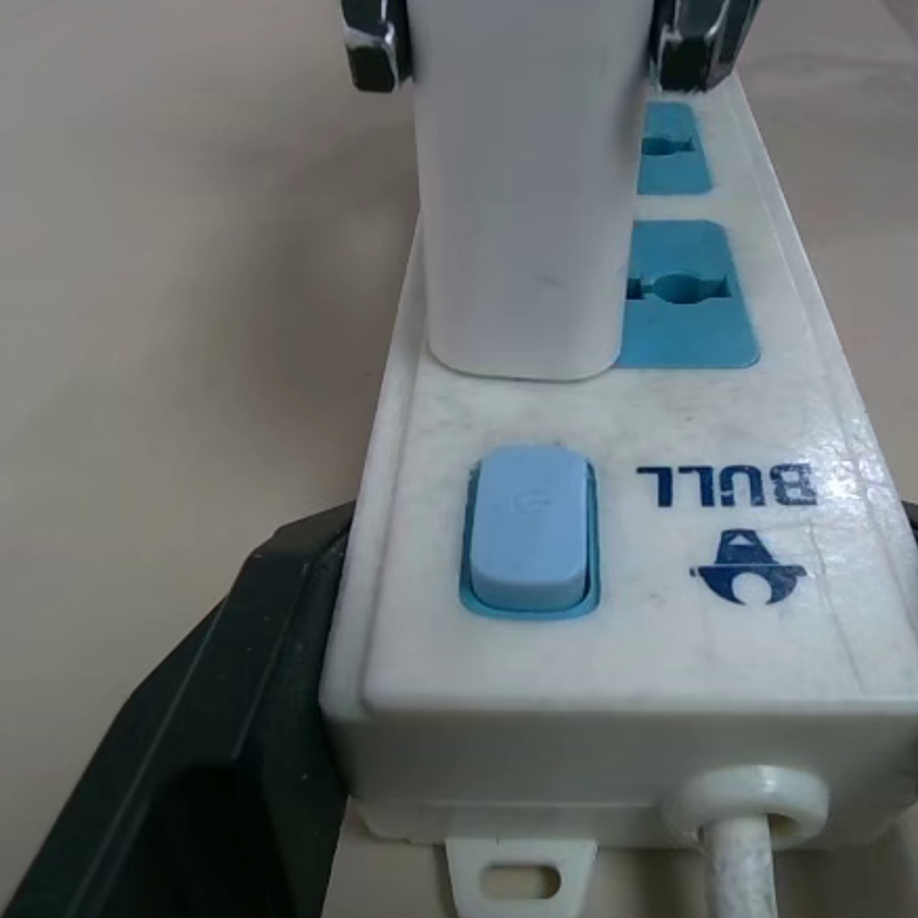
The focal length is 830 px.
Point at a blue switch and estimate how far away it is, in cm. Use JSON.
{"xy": [529, 537], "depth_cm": 7.9}
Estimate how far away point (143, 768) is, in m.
0.060
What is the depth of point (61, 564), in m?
0.117
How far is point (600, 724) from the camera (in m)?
0.073
